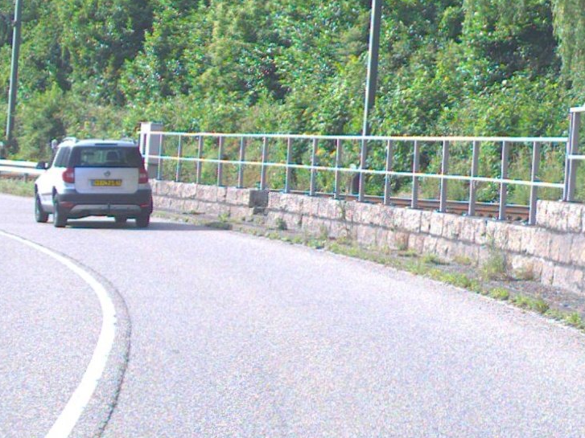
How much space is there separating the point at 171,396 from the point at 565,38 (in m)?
51.3

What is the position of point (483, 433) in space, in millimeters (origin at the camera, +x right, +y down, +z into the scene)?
(1044, 1168, 15075)

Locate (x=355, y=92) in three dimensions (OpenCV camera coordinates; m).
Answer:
(1.75, -3.53, 77.04)

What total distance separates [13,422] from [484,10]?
62.3 metres

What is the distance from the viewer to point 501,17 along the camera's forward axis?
230ft

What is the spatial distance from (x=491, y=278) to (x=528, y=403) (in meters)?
14.3

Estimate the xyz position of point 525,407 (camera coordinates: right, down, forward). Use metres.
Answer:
(1.41, 1.13, 16.66)

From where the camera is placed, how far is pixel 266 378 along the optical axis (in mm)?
18821

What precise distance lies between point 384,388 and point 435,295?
1136 centimetres

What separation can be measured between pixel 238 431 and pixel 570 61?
54.0 m

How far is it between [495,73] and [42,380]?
52.5 m

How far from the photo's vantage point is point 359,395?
17575mm

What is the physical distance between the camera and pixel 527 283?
98.7 feet

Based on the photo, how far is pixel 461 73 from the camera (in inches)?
2650

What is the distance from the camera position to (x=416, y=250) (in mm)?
38230

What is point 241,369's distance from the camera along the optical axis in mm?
19447

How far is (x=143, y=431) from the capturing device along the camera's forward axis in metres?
15.2

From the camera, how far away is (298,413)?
16.2 metres
